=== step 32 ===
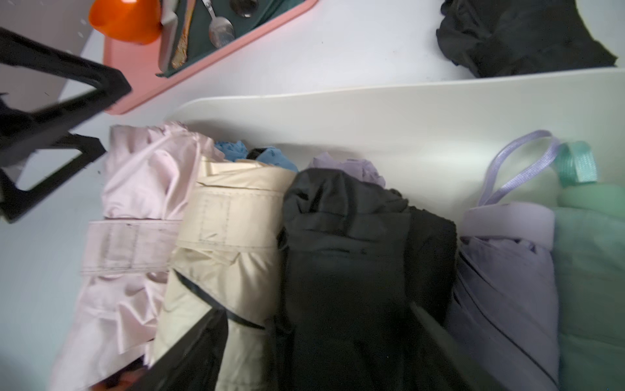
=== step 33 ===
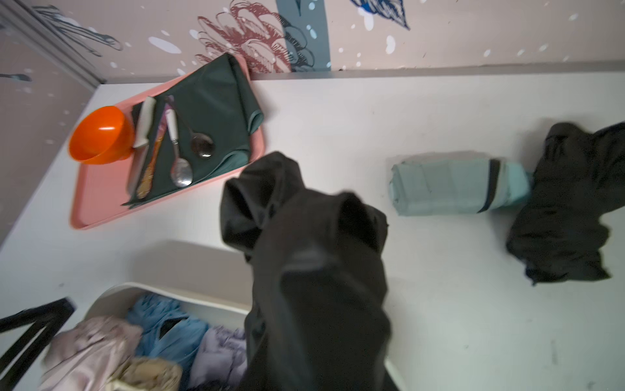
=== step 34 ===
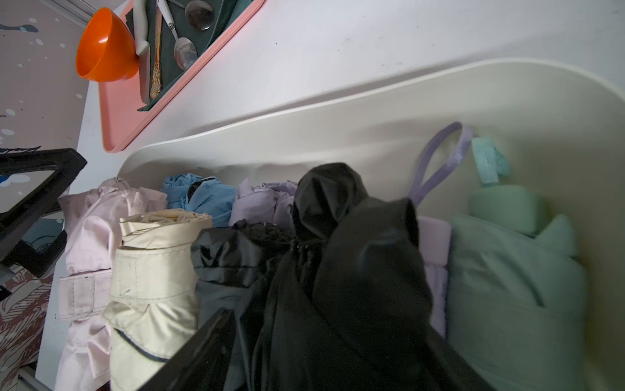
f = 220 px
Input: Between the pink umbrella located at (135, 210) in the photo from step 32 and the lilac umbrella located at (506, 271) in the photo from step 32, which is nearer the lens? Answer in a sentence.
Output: In the comparison between the lilac umbrella located at (506, 271) in the photo from step 32 and the pink umbrella located at (135, 210) in the photo from step 32, the closer to the camera is the lilac umbrella.
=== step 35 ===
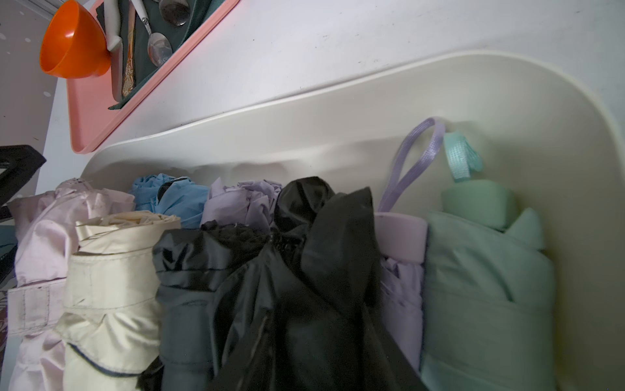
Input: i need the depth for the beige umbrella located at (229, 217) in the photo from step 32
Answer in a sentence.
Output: The beige umbrella located at (229, 217) in the photo from step 32 sits 5 inches from the camera.
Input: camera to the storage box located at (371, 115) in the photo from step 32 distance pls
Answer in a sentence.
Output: The camera sees the storage box located at (371, 115) in the photo from step 32 at a depth of 7 inches.
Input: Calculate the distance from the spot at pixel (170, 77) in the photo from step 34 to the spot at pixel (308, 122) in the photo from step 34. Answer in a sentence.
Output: The distance from the spot at pixel (170, 77) in the photo from step 34 to the spot at pixel (308, 122) in the photo from step 34 is 12 inches.
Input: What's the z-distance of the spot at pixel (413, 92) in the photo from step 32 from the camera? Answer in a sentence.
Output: The camera sees the spot at pixel (413, 92) in the photo from step 32 at a depth of 6 inches.
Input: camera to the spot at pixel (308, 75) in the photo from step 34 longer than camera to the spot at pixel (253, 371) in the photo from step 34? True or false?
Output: true
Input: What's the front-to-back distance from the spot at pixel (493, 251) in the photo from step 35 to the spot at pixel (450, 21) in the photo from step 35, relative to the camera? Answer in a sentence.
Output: Compared with the spot at pixel (493, 251) in the photo from step 35, the spot at pixel (450, 21) in the photo from step 35 is farther from the lens by 3 inches.
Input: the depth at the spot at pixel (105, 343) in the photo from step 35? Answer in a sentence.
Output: The range from the camera to the spot at pixel (105, 343) in the photo from step 35 is 5 inches.
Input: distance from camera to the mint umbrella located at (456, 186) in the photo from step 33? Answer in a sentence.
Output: From the lens, the mint umbrella located at (456, 186) in the photo from step 33 is about 11 inches away.
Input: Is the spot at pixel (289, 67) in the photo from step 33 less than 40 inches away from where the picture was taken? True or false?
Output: true
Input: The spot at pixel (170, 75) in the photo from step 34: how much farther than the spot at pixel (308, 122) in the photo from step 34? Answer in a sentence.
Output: Measured from the camera, the spot at pixel (170, 75) in the photo from step 34 sits behind the spot at pixel (308, 122) in the photo from step 34 by 7 inches.
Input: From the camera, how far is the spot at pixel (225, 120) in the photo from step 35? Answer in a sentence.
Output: The camera is separated from the spot at pixel (225, 120) in the photo from step 35 by 6 inches.
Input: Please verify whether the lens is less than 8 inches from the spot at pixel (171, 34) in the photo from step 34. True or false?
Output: false
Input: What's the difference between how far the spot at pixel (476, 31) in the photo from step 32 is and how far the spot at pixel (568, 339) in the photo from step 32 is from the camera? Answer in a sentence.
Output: The depth of the spot at pixel (476, 31) in the photo from step 32 exceeds that of the spot at pixel (568, 339) in the photo from step 32 by 3 inches.
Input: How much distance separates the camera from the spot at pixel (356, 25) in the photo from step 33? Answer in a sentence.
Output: Seen from the camera, the spot at pixel (356, 25) in the photo from step 33 lies at a depth of 15 inches.
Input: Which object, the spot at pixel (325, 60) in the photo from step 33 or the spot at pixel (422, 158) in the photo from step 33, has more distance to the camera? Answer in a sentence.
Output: Comparing how far the spot at pixel (325, 60) in the photo from step 33 and the spot at pixel (422, 158) in the photo from step 33 are from the camera, the farther is the spot at pixel (325, 60) in the photo from step 33.
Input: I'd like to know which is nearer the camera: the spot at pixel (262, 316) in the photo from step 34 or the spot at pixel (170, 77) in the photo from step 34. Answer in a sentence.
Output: Between the spot at pixel (262, 316) in the photo from step 34 and the spot at pixel (170, 77) in the photo from step 34, the lens is nearest to the spot at pixel (262, 316) in the photo from step 34.
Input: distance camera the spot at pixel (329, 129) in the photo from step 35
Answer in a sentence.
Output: Seen from the camera, the spot at pixel (329, 129) in the photo from step 35 lies at a depth of 7 inches.
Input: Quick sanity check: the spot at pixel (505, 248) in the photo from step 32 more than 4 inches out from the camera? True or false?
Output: true
